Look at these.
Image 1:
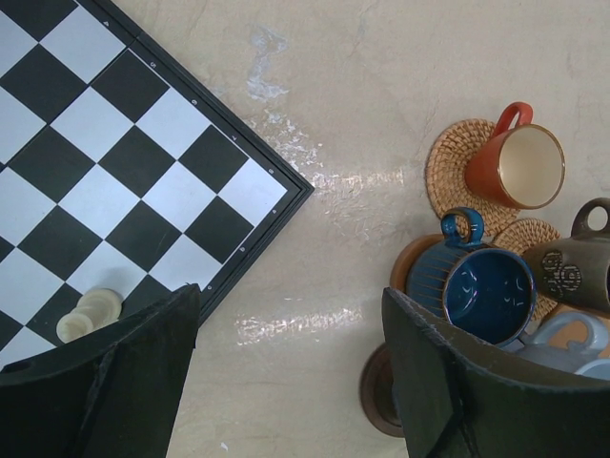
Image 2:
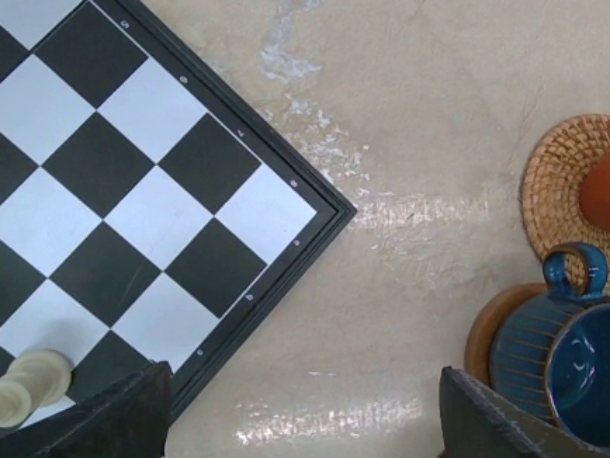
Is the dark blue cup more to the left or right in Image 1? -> right
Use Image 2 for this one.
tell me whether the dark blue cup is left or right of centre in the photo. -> right
